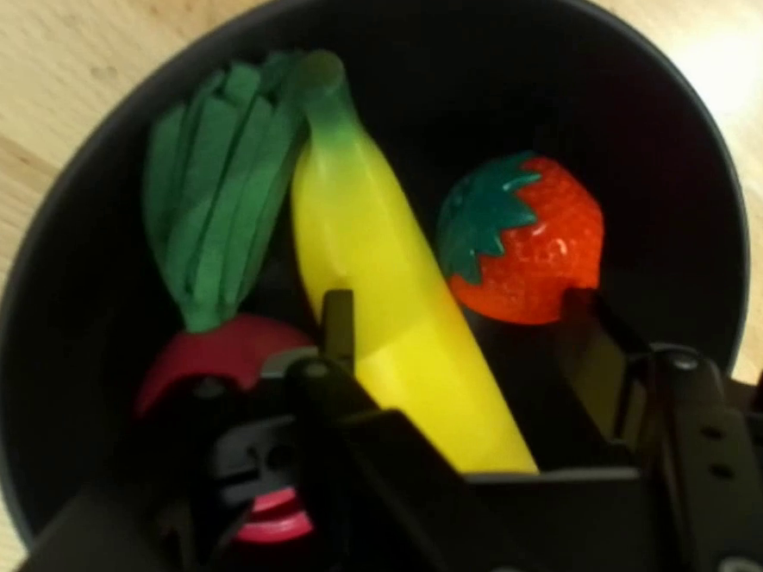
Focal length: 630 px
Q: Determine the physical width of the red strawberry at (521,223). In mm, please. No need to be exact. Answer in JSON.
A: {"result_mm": 41}
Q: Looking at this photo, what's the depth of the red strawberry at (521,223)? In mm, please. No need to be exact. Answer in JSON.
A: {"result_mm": 153}
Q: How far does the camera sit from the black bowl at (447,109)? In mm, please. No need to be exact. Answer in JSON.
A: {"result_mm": 164}
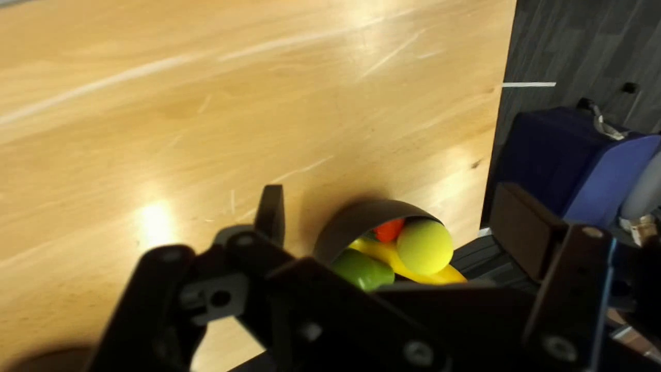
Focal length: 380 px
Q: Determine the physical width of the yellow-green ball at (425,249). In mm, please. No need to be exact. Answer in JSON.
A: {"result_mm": 60}
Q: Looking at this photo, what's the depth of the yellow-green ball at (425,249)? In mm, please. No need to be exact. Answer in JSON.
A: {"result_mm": 412}
